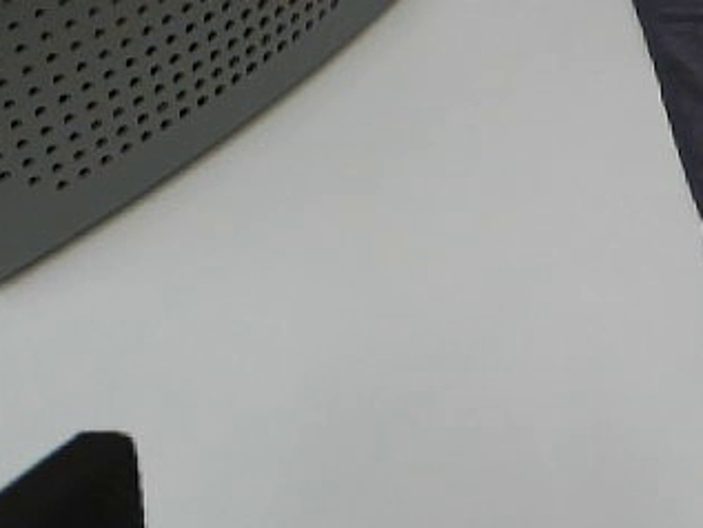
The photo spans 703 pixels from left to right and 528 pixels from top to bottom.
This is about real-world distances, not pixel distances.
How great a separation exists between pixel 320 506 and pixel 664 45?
319mm

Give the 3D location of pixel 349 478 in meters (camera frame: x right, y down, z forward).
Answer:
(0.000, 0.079, 0.414)

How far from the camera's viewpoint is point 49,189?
0.46m

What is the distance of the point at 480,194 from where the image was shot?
19.95 inches

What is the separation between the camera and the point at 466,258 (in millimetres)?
481

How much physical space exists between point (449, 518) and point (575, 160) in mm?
198

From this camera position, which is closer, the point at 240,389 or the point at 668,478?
the point at 668,478

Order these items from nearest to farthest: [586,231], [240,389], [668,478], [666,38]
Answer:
[668,478] < [240,389] < [586,231] < [666,38]

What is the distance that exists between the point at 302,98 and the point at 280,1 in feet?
0.20

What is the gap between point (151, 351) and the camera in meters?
0.46

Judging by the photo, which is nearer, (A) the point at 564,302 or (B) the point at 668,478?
(B) the point at 668,478

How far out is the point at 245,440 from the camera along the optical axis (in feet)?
1.40

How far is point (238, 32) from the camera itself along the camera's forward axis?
491 mm

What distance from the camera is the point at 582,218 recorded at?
0.49m

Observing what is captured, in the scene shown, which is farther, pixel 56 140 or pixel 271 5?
pixel 271 5

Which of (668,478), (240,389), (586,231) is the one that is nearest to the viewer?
(668,478)

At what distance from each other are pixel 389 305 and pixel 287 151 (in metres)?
0.11

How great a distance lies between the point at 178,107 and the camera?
487mm

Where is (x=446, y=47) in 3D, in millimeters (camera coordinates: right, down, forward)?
(50, -115, 577)

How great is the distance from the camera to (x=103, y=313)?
0.47 metres

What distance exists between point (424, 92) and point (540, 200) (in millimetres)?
93

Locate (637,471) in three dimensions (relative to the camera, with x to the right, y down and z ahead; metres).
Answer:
(0.108, 0.079, 0.409)

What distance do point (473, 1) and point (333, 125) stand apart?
0.414 feet
